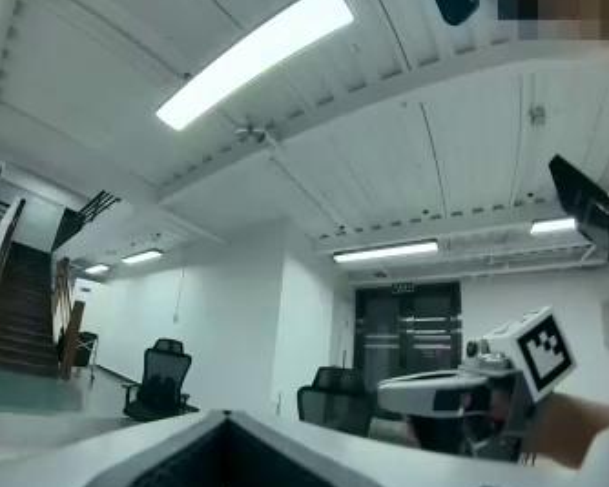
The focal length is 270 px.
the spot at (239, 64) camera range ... 1232 mm.
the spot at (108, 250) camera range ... 4850 mm.
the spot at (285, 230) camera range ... 3433 mm.
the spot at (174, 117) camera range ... 1481 mm.
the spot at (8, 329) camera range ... 2630 mm.
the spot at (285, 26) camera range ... 1074 mm.
